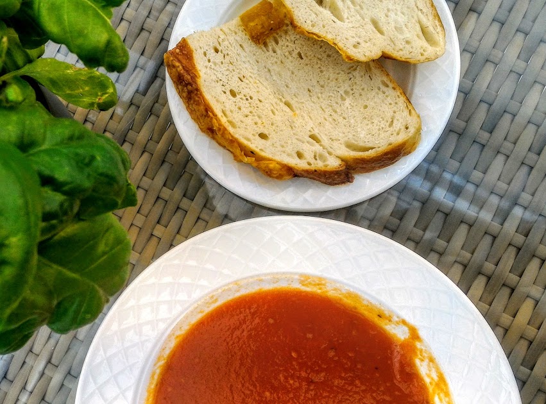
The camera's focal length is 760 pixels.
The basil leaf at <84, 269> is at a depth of 31 centimeters.
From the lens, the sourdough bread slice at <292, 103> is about 45 centimeters away.
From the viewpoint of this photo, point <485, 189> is 47 centimeters away.
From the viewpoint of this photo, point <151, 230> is 47 centimeters away.
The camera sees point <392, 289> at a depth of 43 centimeters.
